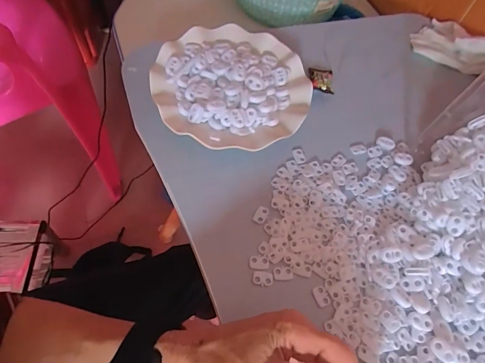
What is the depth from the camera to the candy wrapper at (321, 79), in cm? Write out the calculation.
Edges: (325, 69), (326, 93)
Real size parallel to the image plane ≈ 3.1 cm
Apparent size = √((326 - 325)² + (93 - 69)²) = 24 px
Focal length ≈ 350 px
Depth = focal length · real size / apparent size = 350 · 3.1 / 24 = 45.2 cm
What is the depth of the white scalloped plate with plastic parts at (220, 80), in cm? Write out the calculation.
Edges: (150, 89), (313, 89)
Real size parallel to the image plane ≈ 19.4 cm
Apparent size = 313 - 150 = 163 px
Depth = focal length · real size / apparent size = 350 · 19.4 / 163 = 41.7 cm
